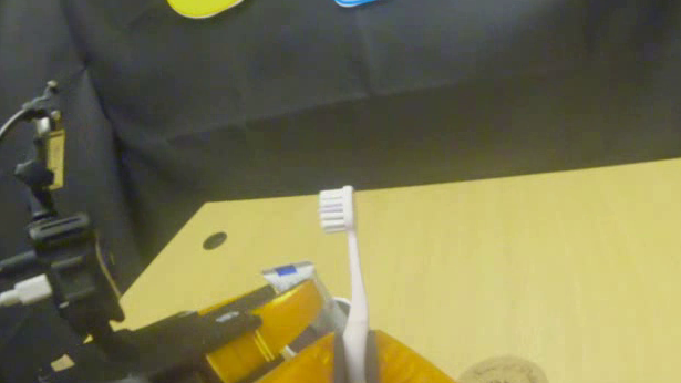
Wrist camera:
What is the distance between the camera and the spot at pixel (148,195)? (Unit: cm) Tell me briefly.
103.1 cm, roughly.
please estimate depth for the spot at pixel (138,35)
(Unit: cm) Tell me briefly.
Roughly 71.9 cm.
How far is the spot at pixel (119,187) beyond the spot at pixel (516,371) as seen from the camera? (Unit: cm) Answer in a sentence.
That's about 69.9 cm.
